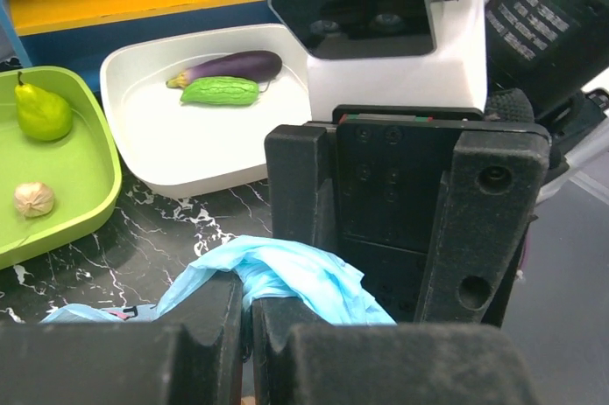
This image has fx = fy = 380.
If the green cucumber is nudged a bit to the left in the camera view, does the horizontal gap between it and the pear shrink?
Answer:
yes
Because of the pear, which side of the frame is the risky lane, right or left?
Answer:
left
